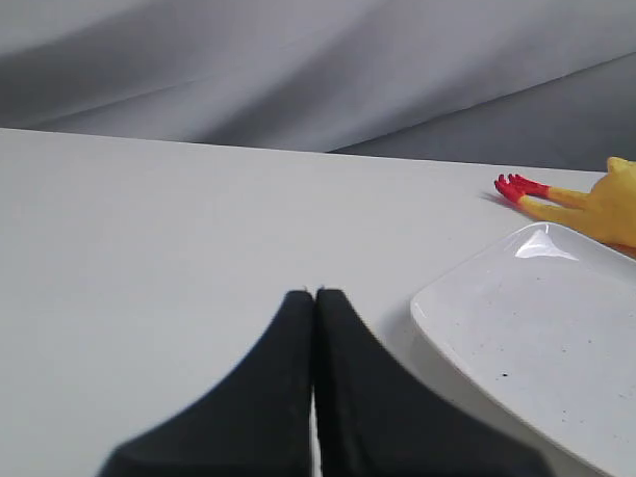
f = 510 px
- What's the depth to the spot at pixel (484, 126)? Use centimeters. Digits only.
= 85.7
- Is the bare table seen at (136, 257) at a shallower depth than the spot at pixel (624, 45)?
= Yes.
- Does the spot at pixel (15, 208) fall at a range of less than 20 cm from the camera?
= No.
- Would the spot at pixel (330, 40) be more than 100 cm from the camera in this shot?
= No.
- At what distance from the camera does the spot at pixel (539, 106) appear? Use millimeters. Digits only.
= 837
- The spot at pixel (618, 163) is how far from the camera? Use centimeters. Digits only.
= 49.9
